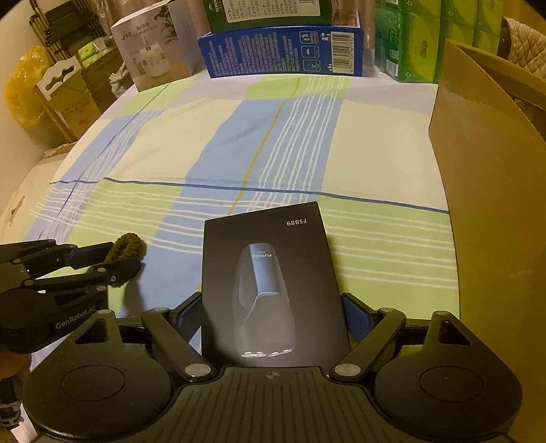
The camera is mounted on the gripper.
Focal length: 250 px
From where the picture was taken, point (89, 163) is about three hundred thirty-two millimetres away.
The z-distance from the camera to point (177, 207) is two hundred forty-five millimetres.
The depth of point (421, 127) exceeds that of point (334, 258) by sixty-nine millimetres.
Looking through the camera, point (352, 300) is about one hundred sixteen millimetres away.
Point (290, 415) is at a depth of forty-three millimetres.
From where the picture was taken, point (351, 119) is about two hundred eighty millimetres away.
